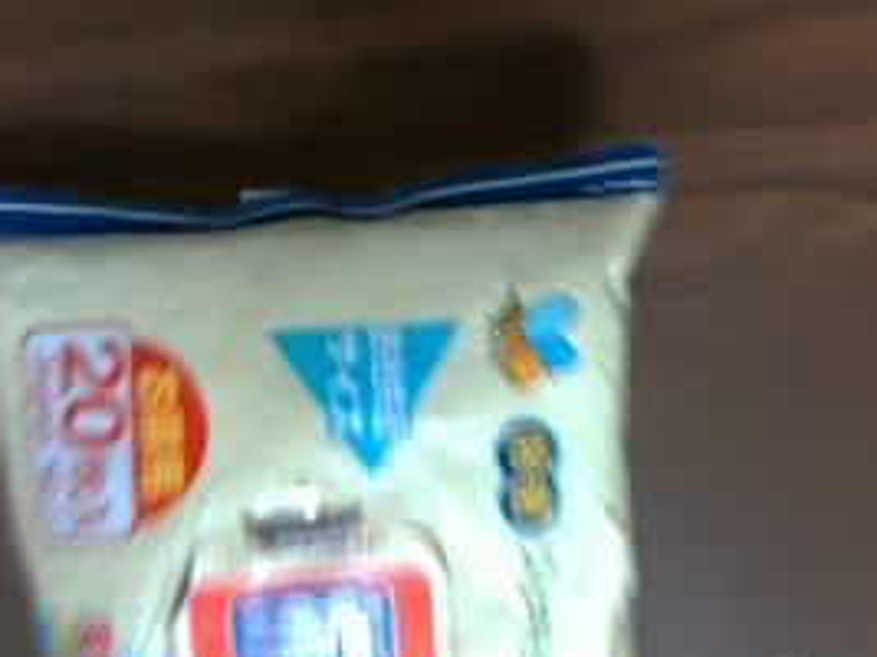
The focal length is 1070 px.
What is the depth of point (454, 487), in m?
0.183
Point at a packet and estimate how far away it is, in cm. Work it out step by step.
Location: (307, 376)
Opposite edges: (22, 546), (630, 543)
Span in pixels = sqrt((630 - 22)**2 + (546 - 543)**2) = 608 px
Actual span ~ 10.6 cm
Depth = focal length * actual span / span in pixels = 1070 * 10.6 / 608 = 18.7 cm
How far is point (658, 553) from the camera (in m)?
0.236
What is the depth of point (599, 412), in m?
0.188
